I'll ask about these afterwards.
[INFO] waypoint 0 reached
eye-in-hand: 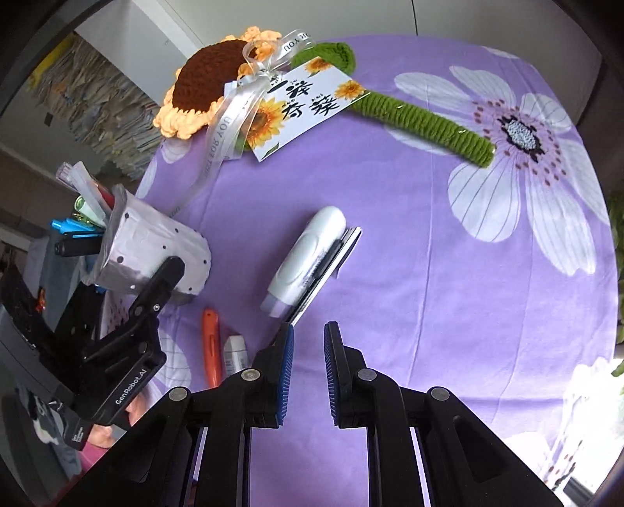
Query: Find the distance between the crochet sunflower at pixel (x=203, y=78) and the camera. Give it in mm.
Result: The crochet sunflower at pixel (x=203, y=78) is at a depth of 194 mm.
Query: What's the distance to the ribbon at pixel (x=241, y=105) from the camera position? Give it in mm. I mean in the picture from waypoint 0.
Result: The depth of the ribbon at pixel (x=241, y=105) is 165 mm.
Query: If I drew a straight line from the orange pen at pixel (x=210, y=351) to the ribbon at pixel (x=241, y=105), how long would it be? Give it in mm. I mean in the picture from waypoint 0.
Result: The straight-line distance between the orange pen at pixel (x=210, y=351) and the ribbon at pixel (x=241, y=105) is 200 mm.
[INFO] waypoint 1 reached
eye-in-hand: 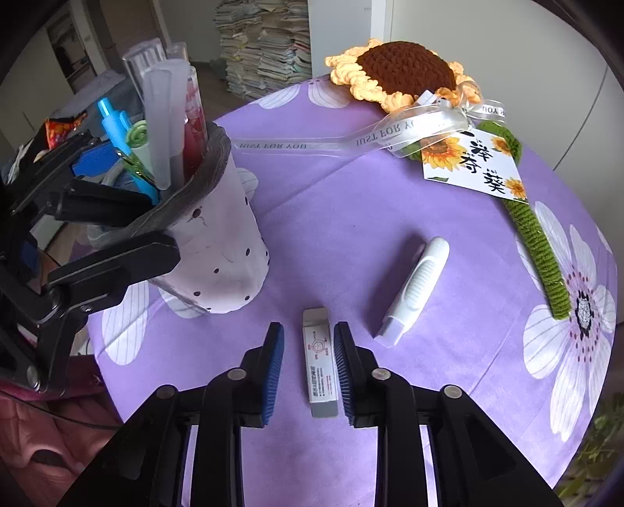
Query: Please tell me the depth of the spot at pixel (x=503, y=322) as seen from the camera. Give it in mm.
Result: The depth at the spot at pixel (x=503, y=322) is 135 mm.
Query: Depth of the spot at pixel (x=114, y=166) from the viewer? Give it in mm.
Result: The camera is separated from the spot at pixel (x=114, y=166) by 80 mm.
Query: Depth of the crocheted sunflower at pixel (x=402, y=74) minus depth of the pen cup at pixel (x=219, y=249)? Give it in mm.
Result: From the viewpoint, the crocheted sunflower at pixel (x=402, y=74) is farther than the pen cup at pixel (x=219, y=249) by approximately 92 mm.
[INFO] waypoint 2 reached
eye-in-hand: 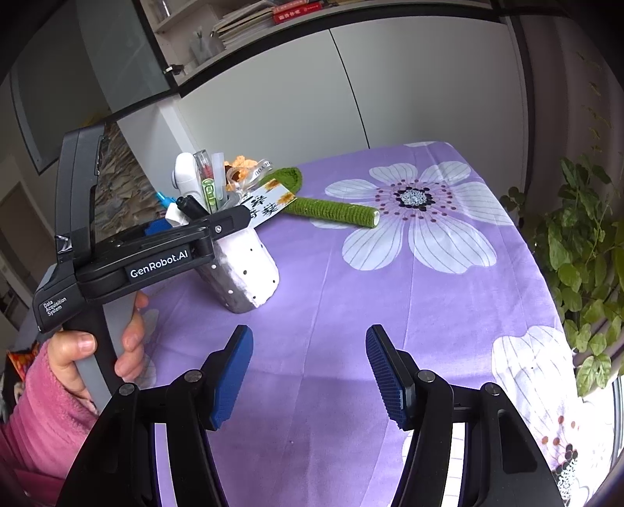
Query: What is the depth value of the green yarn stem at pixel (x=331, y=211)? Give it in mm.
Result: The camera sees the green yarn stem at pixel (x=331, y=211) at a depth of 273 mm.
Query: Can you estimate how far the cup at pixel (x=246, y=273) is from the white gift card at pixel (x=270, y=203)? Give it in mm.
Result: As the crow flies, the white gift card at pixel (x=270, y=203) to the cup at pixel (x=246, y=273) is 148 mm.
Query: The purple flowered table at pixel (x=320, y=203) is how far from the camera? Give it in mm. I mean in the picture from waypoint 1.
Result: The estimated depth of the purple flowered table at pixel (x=320, y=203) from the camera is 183 mm.
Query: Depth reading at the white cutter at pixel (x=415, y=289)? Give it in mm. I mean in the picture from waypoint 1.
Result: The camera is separated from the white cutter at pixel (x=415, y=289) by 127 mm.
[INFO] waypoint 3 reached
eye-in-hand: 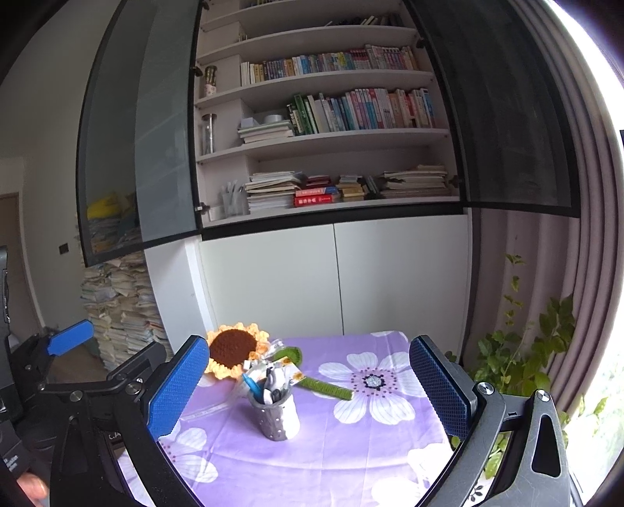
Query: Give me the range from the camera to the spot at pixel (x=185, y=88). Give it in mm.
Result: The z-distance from the camera to the spot at pixel (x=185, y=88) is 713 mm.
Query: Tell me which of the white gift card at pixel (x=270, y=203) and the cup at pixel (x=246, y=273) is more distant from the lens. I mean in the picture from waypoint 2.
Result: Seen from the camera, of the white gift card at pixel (x=270, y=203) and the cup at pixel (x=246, y=273) the further one is the white gift card.
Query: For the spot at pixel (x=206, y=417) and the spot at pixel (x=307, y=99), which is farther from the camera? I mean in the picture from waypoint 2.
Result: Seen from the camera, of the spot at pixel (x=206, y=417) and the spot at pixel (x=307, y=99) the further one is the spot at pixel (x=307, y=99).
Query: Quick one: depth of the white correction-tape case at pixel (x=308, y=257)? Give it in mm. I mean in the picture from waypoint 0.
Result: The white correction-tape case at pixel (x=308, y=257) sits 143 mm from the camera.
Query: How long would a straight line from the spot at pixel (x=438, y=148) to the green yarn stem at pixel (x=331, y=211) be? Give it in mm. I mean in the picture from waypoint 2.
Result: The distance from the spot at pixel (x=438, y=148) to the green yarn stem at pixel (x=331, y=211) is 266 mm.
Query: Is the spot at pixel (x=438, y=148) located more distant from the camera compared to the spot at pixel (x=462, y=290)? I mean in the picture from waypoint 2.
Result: yep
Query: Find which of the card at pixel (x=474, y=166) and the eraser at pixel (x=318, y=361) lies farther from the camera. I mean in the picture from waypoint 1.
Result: Between the card at pixel (x=474, y=166) and the eraser at pixel (x=318, y=361), the one lying at greater depth is the card.
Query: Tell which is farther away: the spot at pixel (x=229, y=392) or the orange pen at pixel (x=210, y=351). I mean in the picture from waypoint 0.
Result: Of the spot at pixel (x=229, y=392) and the orange pen at pixel (x=210, y=351), the more distant from the viewpoint is the orange pen at pixel (x=210, y=351).
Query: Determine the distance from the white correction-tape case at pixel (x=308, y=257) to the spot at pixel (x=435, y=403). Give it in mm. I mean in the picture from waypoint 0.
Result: The white correction-tape case at pixel (x=308, y=257) and the spot at pixel (x=435, y=403) sit about 104 mm from each other.
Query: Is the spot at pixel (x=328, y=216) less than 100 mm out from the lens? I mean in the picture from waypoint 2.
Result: nope
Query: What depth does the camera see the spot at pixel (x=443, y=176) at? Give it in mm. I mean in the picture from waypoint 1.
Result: Looking through the camera, the spot at pixel (x=443, y=176) is about 163 mm away.
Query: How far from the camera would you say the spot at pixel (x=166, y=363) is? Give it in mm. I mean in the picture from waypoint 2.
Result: The distance from the camera to the spot at pixel (x=166, y=363) is 212 mm.
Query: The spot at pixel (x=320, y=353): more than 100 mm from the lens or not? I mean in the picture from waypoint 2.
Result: yep
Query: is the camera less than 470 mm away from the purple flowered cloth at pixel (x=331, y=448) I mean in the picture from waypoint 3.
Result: yep
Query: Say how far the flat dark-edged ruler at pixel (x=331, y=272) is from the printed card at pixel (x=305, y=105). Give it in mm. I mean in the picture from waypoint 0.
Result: Between the flat dark-edged ruler at pixel (x=331, y=272) and the printed card at pixel (x=305, y=105), the distance is 144 mm.
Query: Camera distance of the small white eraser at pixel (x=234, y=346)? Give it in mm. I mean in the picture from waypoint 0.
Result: The small white eraser at pixel (x=234, y=346) appears at a camera distance of 153 mm.
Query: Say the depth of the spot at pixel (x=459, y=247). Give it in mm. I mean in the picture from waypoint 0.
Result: Looking through the camera, the spot at pixel (x=459, y=247) is about 136 mm away.
